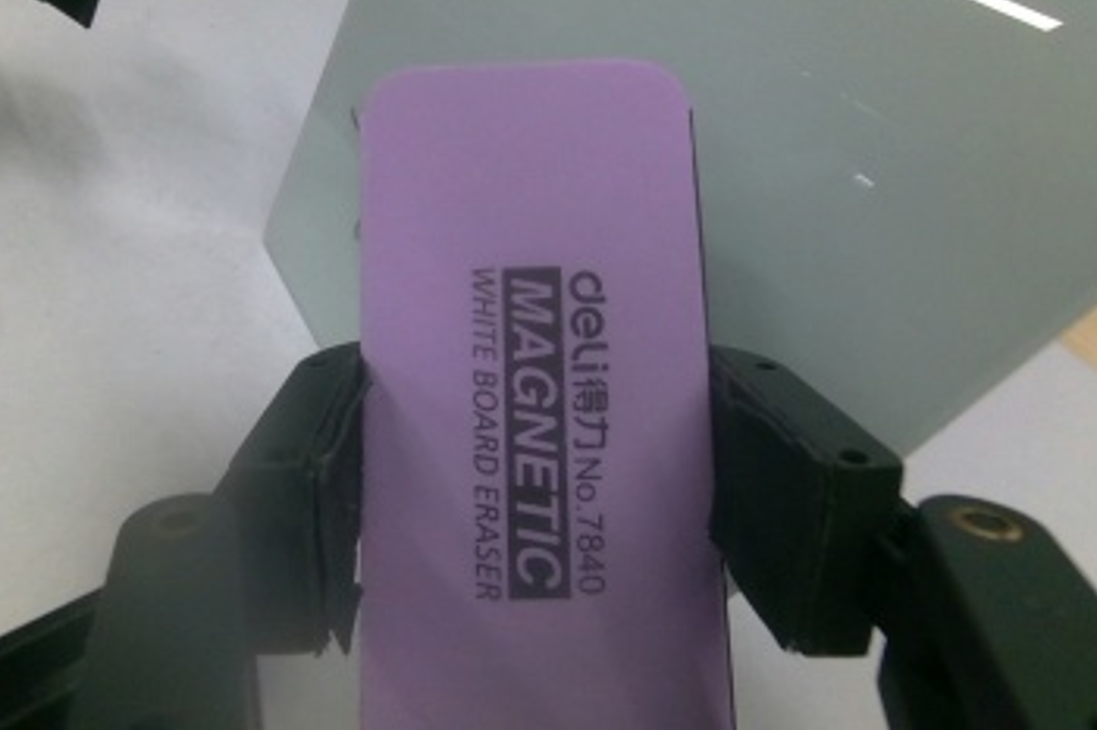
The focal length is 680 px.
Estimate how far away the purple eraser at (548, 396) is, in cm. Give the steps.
Physical span ≈ 4.1 cm
Edges: (371, 396), (706, 396)
Span in pixels = 706 − 371 = 335 px
Distance = focal length × physical span ÷ span in pixels = 680 × 4.1 ÷ 335 = 8.3 cm
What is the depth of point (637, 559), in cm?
7.9
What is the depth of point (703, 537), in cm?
8.0
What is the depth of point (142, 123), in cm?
32.9
